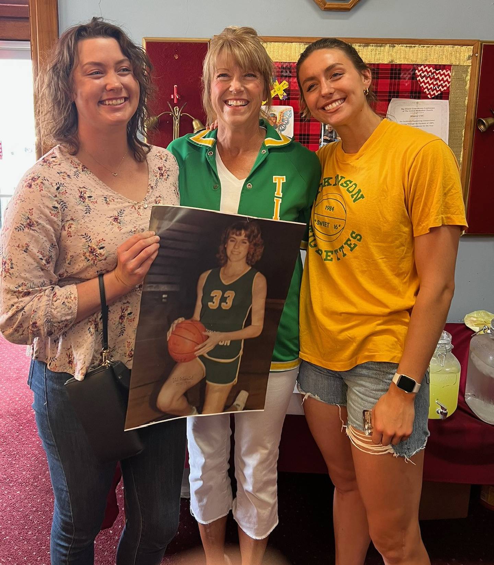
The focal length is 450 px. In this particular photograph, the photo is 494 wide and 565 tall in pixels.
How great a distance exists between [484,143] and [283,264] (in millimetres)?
1815

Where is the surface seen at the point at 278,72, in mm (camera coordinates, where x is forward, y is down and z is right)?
(2236, -1041, 154)

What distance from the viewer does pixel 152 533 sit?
1108mm

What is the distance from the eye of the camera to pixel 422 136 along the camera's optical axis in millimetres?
986

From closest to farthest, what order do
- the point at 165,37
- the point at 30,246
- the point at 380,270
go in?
the point at 30,246 → the point at 380,270 → the point at 165,37

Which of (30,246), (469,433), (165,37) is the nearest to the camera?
(30,246)

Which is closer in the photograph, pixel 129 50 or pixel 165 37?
pixel 129 50

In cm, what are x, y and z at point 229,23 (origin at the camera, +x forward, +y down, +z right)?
(221, -127, -9)

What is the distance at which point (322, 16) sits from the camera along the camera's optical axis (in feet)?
7.17

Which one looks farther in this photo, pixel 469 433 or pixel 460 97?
pixel 460 97

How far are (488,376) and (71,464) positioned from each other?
1303 millimetres

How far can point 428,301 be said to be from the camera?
3.18ft

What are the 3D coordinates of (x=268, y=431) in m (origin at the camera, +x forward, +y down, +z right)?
(1.24, 0.41, 0.06)

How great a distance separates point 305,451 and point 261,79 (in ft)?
3.85

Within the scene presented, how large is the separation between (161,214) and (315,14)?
1.84 m

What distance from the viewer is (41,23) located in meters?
2.14

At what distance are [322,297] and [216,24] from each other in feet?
5.65

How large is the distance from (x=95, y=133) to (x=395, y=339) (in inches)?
31.6

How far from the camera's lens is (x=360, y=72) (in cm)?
108

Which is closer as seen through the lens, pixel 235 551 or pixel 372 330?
pixel 372 330

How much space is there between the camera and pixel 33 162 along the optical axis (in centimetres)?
448

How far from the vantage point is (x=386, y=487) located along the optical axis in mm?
1036

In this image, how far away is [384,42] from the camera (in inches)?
85.9
